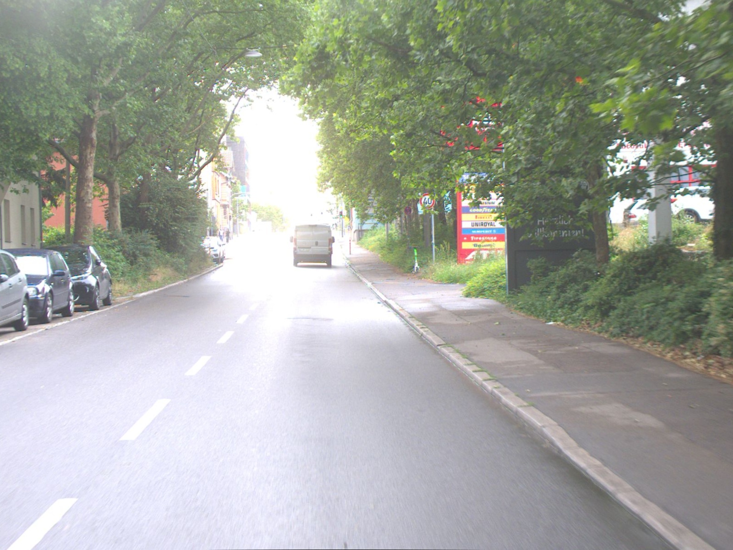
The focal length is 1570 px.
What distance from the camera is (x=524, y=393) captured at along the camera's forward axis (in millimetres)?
15474

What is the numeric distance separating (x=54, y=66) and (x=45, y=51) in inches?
20.1

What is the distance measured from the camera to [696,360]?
1848cm

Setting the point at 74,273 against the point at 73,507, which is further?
the point at 74,273

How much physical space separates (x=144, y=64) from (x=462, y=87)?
23.9 meters

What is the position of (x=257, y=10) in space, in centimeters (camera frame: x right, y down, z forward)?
(-381, -914, 5458)

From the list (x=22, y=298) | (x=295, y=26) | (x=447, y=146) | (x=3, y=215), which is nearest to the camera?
(x=22, y=298)

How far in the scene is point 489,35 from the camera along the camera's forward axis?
21.4 m

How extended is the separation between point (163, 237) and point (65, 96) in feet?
42.3

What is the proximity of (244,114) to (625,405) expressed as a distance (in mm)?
64467

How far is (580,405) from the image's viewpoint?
13996mm

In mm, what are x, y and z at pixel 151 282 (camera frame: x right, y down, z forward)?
(-6454, 206, 47019)

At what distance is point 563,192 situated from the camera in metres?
33.4

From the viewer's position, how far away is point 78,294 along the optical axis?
3243 cm

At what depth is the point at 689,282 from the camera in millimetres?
22701

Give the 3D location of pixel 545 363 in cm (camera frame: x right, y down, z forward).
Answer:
(214, 104, 1881)

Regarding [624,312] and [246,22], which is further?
[246,22]

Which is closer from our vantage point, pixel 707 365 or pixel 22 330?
pixel 707 365

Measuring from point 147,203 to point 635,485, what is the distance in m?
52.8

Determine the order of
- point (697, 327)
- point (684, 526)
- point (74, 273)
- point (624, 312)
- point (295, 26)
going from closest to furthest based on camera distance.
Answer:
1. point (684, 526)
2. point (697, 327)
3. point (624, 312)
4. point (74, 273)
5. point (295, 26)

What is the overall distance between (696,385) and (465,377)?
3315 millimetres

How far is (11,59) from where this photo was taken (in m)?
40.6

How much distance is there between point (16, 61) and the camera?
131 feet
